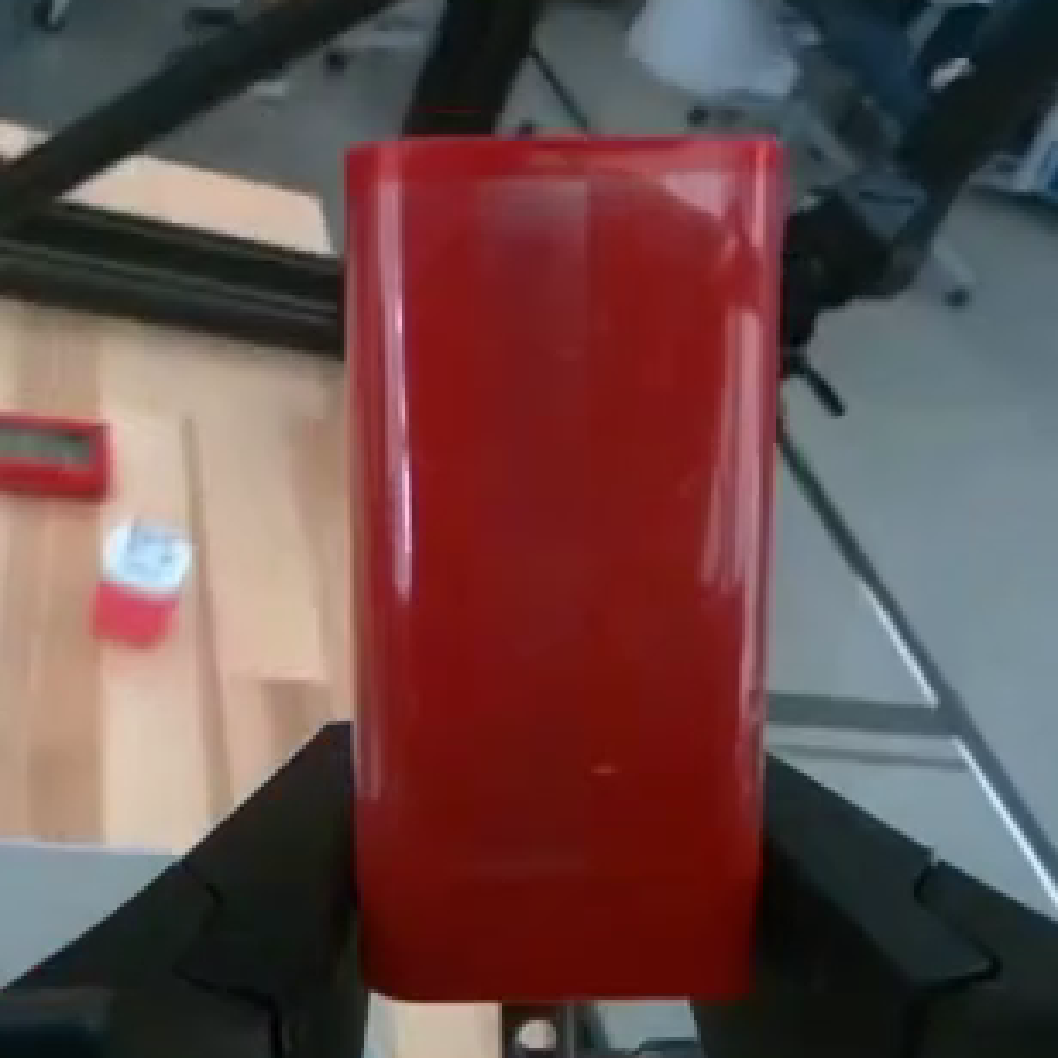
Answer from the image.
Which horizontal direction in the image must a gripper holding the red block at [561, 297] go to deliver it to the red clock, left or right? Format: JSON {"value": "left"}
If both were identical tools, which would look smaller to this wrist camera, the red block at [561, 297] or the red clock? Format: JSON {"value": "the red clock"}
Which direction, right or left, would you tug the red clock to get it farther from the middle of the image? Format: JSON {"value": "left"}
